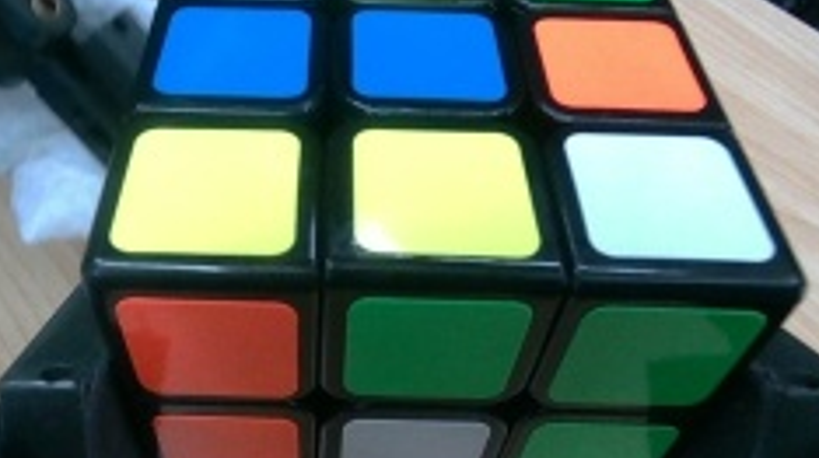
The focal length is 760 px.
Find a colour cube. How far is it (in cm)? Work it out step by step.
Location: (442, 270)
Edge pixels: (97, 226), (786, 243)
Span in pixels = sqrt((786 - 97)^2 + (243 - 226)^2) = 689 px
Physical span ≈ 5.0 cm
Distance from the camera = focal length * physical span / span in pixels = 760 * 5.0 / 689 = 5.5 cm
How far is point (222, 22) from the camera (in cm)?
6.9
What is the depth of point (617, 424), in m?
0.068
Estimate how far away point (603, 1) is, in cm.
7.0
